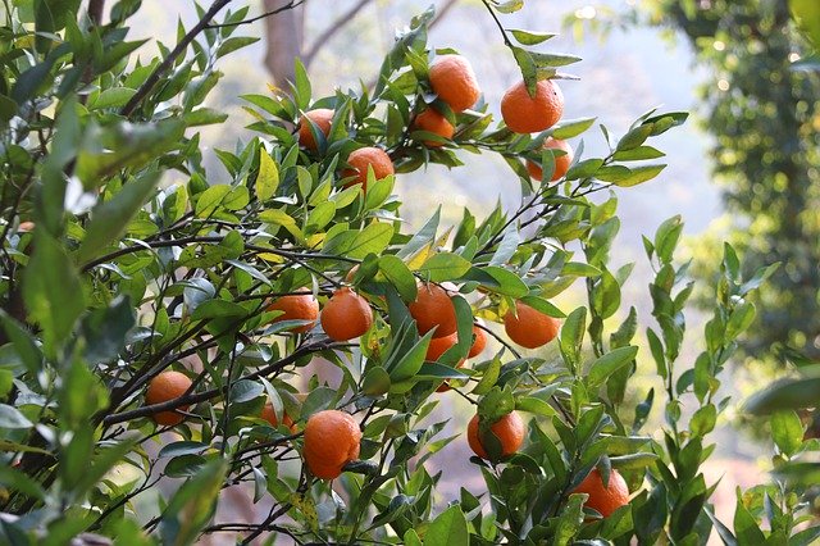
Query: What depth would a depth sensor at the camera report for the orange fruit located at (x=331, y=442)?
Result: The orange fruit located at (x=331, y=442) is at a depth of 1.36 meters.
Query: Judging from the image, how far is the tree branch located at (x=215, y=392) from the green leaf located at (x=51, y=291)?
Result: As the crow flies, the tree branch located at (x=215, y=392) to the green leaf located at (x=51, y=291) is 0.52 meters.
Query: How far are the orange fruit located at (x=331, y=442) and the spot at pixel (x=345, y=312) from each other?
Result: The direct distance between the orange fruit located at (x=331, y=442) and the spot at pixel (x=345, y=312) works out to 0.12 meters.
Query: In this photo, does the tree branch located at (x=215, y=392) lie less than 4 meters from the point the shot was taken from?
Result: Yes
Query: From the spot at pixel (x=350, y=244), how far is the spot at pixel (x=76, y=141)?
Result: The real-world distance between the spot at pixel (x=350, y=244) and the spot at pixel (x=76, y=141) is approximately 0.40 meters.
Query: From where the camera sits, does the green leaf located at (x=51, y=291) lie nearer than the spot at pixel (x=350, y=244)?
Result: Yes
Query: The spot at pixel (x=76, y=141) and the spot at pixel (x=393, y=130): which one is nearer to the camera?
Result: In this photo, of the spot at pixel (x=76, y=141) and the spot at pixel (x=393, y=130), the one closer to the camera is the spot at pixel (x=76, y=141).
